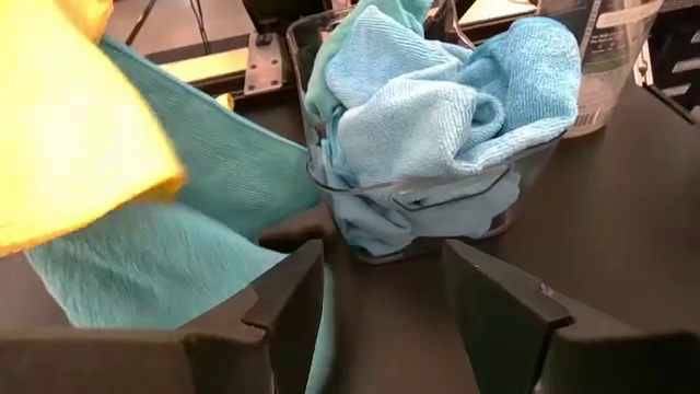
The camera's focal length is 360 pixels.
Tell me the distance from the viewpoint to the surface at (471,216). Roughly is fine.
about 26 centimeters
Determine whether the surface at (438,68) is located at a distance greater than 10 centimeters from the camera.
yes
Distance from camera: which is greater, the surface at (31,192) or the surface at (540,146)?
the surface at (540,146)
The surface at (197,293) vs the surface at (63,256): is the first one farther from the camera?
yes
